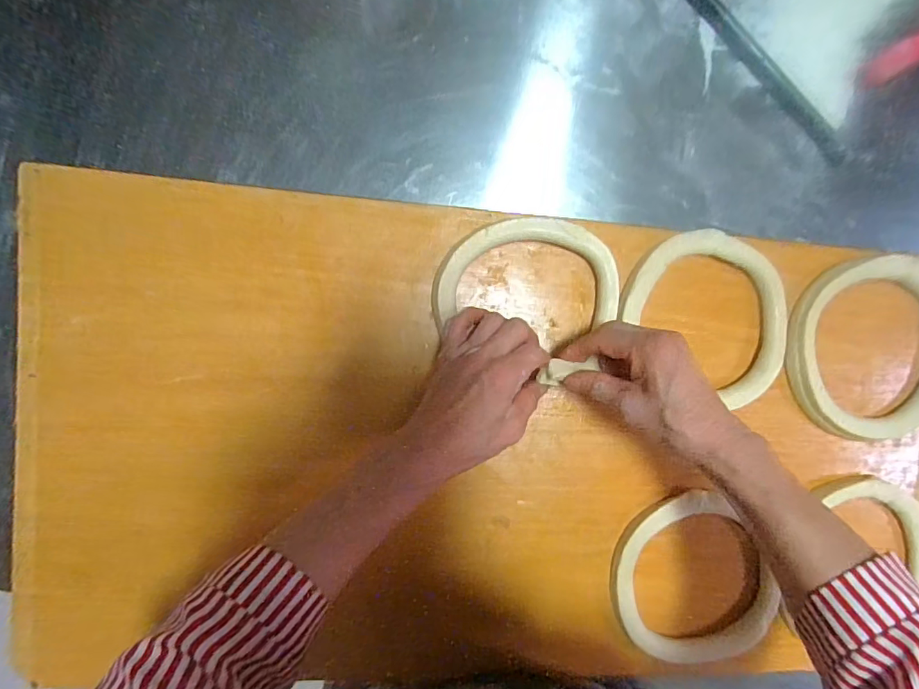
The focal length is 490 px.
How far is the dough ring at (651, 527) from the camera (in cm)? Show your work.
Edges: (692, 489), (692, 665)
True span ≈ 15.7 cm
Apparent span = 665 - 489 = 176 px
Distance from the camera = focal length * true span / apparent span = 490 * 15.7 / 176 = 43.7 cm
